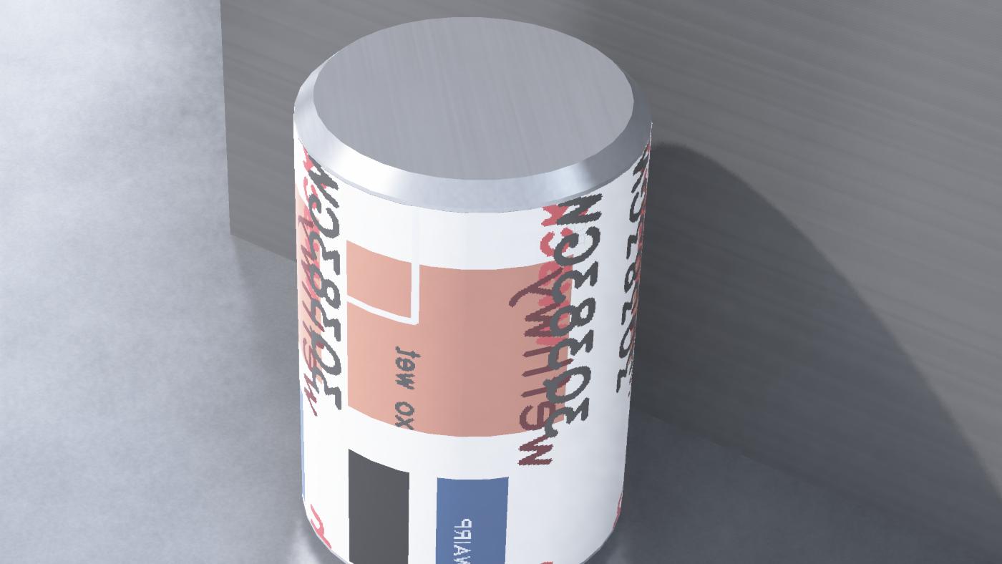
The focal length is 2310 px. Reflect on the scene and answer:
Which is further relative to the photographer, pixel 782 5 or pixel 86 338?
pixel 86 338

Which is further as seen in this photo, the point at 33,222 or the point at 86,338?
the point at 33,222

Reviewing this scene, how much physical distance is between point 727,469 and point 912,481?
46 millimetres

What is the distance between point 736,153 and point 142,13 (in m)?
0.275

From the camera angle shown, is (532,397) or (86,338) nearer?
(532,397)

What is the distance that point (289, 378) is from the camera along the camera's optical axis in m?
0.575

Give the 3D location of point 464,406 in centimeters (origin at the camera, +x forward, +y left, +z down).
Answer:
(47.5, 0.8, 2.6)

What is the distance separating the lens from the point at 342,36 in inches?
22.33

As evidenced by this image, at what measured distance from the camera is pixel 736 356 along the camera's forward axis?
0.542 metres

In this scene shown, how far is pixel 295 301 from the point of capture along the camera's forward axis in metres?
0.602

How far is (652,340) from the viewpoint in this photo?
0.555 metres

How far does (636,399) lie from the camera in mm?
568

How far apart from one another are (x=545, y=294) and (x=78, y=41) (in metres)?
0.294

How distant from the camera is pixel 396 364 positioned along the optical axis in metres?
0.473

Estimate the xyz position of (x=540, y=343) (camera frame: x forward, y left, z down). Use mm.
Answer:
(470, -8, 12)

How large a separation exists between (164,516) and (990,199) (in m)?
0.199

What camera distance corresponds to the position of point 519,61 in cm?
48.7

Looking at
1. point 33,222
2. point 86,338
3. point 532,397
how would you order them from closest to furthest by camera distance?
point 532,397 → point 86,338 → point 33,222

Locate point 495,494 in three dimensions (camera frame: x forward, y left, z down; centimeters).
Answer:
(49.0, 0.1, 4.5)

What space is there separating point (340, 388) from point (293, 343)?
0.336ft

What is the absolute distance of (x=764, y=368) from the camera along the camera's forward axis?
0.539 m

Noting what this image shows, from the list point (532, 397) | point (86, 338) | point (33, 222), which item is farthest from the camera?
point (33, 222)

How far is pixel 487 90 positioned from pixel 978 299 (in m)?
0.115
